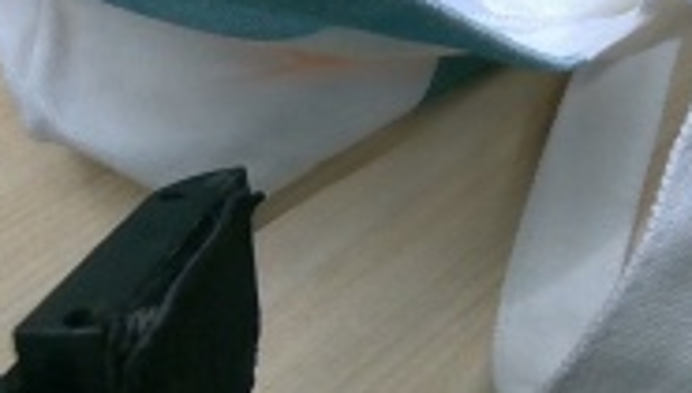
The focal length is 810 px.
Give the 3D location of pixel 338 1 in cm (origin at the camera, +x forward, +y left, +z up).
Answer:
(12.6, 0.1, 3.0)

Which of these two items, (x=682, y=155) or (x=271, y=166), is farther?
(x=271, y=166)

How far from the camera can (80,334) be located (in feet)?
0.23

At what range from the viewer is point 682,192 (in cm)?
10.9

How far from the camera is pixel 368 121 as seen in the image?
176 mm

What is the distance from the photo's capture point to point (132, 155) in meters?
0.17

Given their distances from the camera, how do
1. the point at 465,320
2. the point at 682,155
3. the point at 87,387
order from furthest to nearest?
the point at 465,320, the point at 682,155, the point at 87,387

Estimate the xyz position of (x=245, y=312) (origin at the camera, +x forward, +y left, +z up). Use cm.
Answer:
(9.9, 1.1, -1.4)

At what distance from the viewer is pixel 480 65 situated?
18.6cm

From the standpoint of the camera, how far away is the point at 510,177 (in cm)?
17.7

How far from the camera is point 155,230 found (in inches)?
3.46

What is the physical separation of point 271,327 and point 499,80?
75 millimetres

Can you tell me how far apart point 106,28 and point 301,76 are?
4.3cm

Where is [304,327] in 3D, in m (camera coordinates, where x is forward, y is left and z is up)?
(0.172, 0.008, -0.027)

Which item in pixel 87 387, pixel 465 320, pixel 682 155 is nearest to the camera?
pixel 87 387

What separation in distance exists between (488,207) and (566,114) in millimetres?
28

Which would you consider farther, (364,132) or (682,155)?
(364,132)

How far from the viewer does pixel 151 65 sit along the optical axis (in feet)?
0.58

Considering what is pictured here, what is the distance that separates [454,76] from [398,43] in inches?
1.47

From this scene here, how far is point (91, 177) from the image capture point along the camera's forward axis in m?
0.19

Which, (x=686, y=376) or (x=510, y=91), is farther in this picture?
(x=510, y=91)

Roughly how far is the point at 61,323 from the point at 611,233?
0.12m

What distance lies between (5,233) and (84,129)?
1.28 inches
